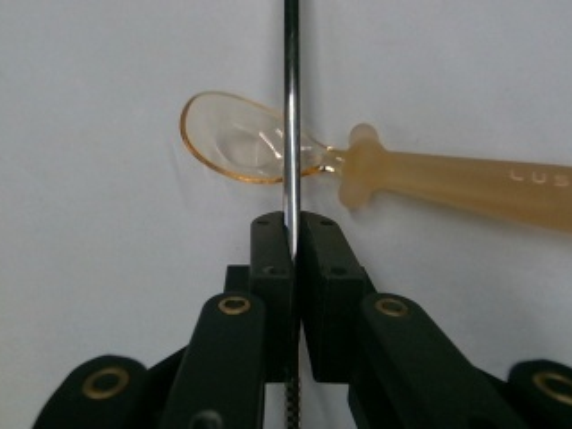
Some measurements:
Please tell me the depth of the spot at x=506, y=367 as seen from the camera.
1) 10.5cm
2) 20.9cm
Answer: 1
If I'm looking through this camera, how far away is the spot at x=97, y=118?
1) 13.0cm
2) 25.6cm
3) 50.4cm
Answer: 1
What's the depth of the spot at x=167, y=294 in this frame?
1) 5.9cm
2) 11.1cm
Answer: 2
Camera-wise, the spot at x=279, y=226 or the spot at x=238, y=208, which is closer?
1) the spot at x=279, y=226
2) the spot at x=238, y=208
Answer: 1
